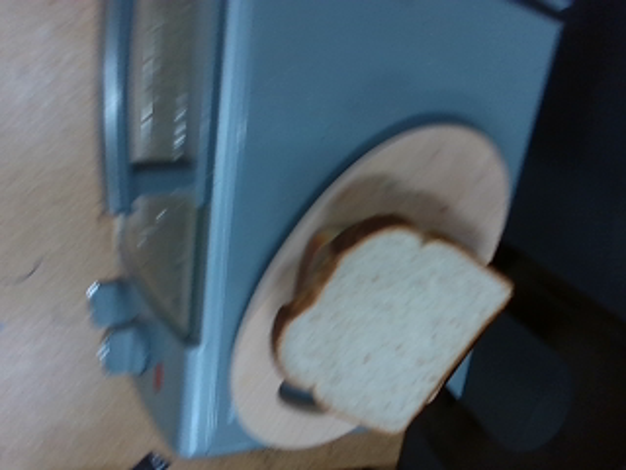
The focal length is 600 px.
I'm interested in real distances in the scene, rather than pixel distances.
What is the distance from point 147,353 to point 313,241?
0.161 metres

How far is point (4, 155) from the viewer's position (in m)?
0.493

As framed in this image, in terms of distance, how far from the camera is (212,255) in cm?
31.8

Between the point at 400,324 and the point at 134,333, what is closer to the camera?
the point at 400,324

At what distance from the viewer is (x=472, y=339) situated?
32.8 cm

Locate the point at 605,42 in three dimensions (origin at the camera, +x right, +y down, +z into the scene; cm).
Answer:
(23.4, -15.7, 49.8)

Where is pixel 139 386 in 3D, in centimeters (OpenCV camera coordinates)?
(-12.7, 10.8, 42.0)

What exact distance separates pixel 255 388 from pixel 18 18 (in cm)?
33.8

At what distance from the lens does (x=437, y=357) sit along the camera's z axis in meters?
0.327

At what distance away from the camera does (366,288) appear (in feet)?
0.957

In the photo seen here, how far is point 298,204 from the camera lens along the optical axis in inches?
12.65

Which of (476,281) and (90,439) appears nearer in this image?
(476,281)

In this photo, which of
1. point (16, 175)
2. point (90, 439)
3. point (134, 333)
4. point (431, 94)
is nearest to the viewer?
point (431, 94)

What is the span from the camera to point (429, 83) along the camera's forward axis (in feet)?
1.050

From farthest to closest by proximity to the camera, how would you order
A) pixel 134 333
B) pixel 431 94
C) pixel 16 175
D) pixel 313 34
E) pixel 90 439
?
pixel 90 439, pixel 16 175, pixel 134 333, pixel 431 94, pixel 313 34

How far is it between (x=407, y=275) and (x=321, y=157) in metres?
0.077

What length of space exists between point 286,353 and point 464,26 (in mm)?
191

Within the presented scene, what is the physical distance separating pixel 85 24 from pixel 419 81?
29.8 centimetres

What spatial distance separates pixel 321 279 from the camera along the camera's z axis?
0.284 m

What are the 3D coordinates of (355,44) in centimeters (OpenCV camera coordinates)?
(1.6, -9.4, 29.9)

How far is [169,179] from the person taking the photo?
29.7 cm

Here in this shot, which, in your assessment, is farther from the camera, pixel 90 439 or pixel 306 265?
pixel 90 439

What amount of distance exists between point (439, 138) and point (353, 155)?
0.046m
